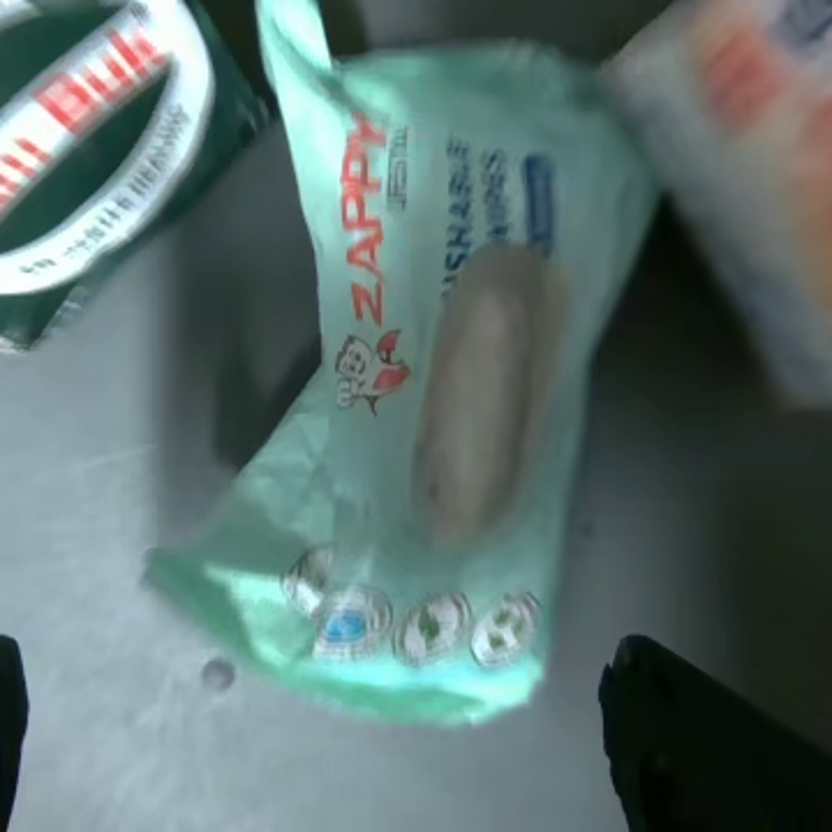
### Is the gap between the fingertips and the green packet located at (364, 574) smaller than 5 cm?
Yes

